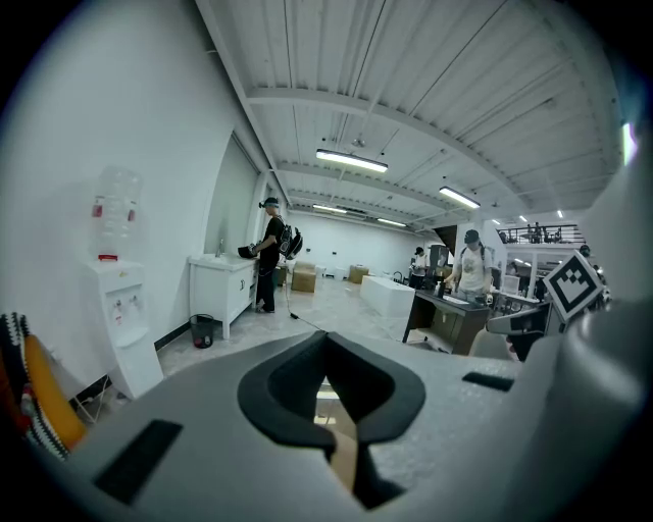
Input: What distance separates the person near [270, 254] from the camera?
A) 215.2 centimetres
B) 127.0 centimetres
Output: A) 215.2 centimetres
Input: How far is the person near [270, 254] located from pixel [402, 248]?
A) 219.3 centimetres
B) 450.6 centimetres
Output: B) 450.6 centimetres
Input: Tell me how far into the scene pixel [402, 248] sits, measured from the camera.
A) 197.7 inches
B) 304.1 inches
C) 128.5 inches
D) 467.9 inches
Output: A) 197.7 inches
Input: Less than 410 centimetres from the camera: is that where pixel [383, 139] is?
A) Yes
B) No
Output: A) Yes
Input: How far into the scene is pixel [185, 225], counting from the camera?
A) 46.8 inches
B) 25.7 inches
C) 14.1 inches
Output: A) 46.8 inches
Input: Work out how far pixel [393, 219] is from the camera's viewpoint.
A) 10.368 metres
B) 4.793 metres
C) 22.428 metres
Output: B) 4.793 metres
